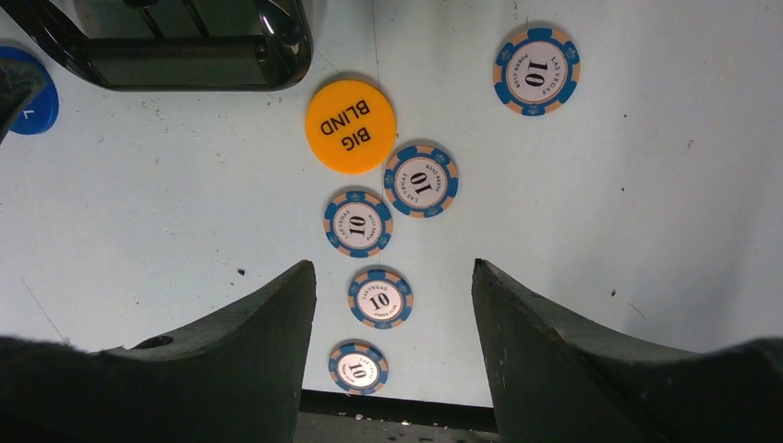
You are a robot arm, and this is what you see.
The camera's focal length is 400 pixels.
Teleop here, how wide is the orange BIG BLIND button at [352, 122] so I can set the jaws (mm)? approximately 48 millimetres
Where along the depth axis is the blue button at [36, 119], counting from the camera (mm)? approximately 233 millimetres
